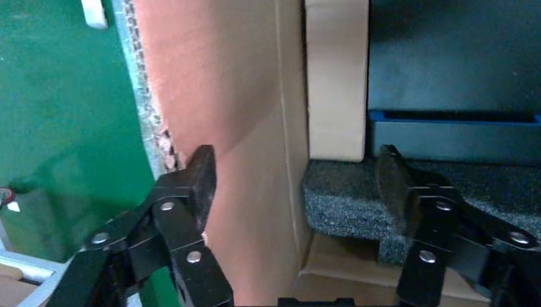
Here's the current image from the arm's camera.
please estimate depth for the black foam located at (501, 203)
Measure in mm. No need to be exact.
273 mm
Along the viewing direction, how far away is the point at (48, 228), in mm? No need to be exact.
1699 mm
Estimate the true distance between the point at (479, 135) and the black foam located at (501, 203). Measure in mm. No need to be exact.
76 mm
Measure how far the point at (48, 228) and the point at (104, 118) are from each other. Measure in mm. No need to be exact.
867 mm
Determine the distance from the point at (16, 79) to the point at (48, 54). Measure in mm. No need to be exact.
220 mm
